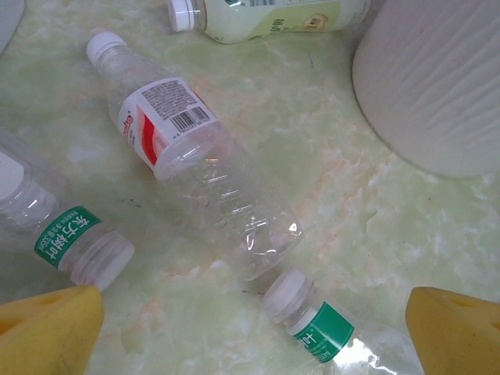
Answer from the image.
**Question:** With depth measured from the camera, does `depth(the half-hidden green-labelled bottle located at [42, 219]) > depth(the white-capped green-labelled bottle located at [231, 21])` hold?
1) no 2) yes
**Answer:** 1

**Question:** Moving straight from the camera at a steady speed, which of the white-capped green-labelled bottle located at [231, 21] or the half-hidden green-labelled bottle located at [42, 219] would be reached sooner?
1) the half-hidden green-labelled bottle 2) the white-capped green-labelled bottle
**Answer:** 1

